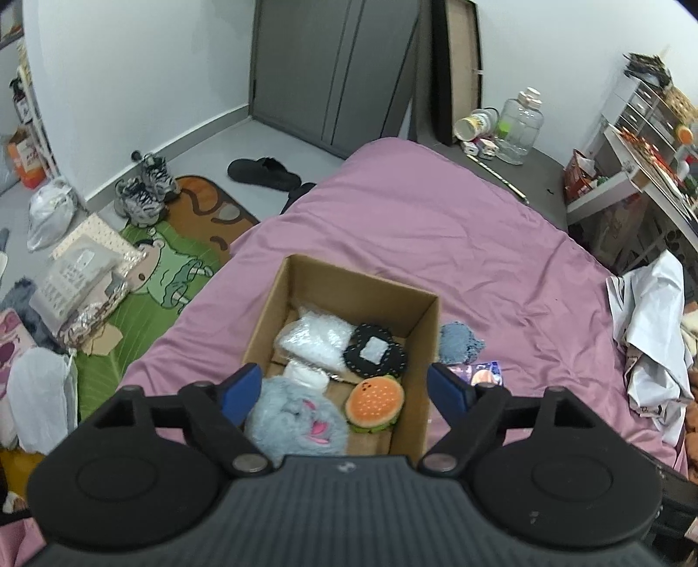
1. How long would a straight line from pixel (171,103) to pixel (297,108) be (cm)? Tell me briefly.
Best guess: 56.1 cm.
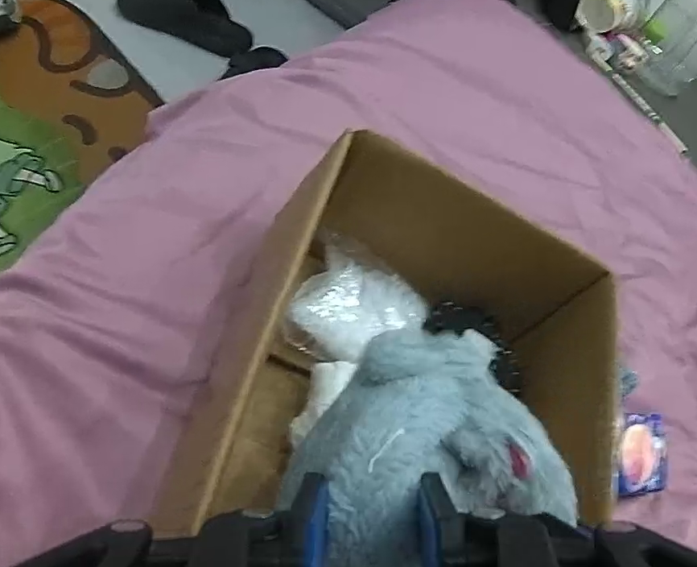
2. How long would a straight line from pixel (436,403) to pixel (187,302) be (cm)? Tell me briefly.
Best guess: 16.9 cm.
